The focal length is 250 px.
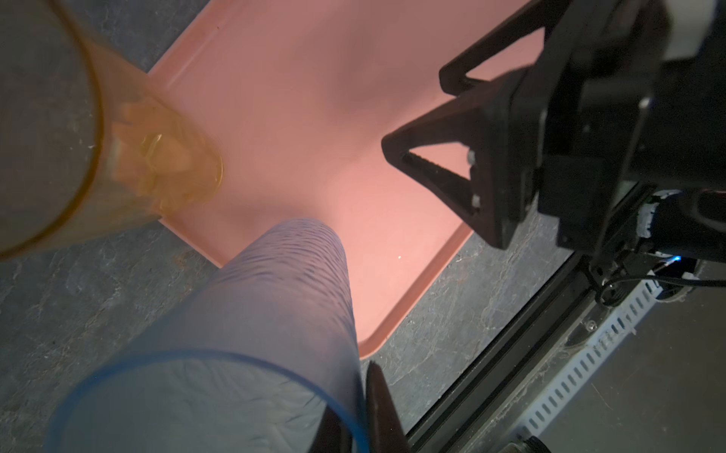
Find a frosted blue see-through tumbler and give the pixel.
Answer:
[283,298]

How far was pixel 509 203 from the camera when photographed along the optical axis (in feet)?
0.314

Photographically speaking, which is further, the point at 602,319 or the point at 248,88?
the point at 602,319

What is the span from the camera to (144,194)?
0.102 metres

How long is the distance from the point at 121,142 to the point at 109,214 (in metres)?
0.025

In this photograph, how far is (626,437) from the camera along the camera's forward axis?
32.1 cm

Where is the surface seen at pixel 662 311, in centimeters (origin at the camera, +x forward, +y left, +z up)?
(31.0, -36.9, -9.2)

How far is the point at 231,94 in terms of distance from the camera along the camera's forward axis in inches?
7.87

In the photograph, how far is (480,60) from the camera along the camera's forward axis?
15.1 cm

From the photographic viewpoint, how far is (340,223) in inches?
8.96

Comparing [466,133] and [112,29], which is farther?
[112,29]

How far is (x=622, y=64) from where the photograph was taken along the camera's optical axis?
0.068 m

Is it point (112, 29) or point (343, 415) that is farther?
point (112, 29)

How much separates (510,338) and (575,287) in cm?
9.4

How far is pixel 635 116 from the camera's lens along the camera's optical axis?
0.206ft

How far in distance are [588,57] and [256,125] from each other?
20.3 centimetres

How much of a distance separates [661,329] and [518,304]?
0.676 feet

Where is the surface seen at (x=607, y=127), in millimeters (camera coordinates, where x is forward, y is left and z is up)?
(68, -66, 26)
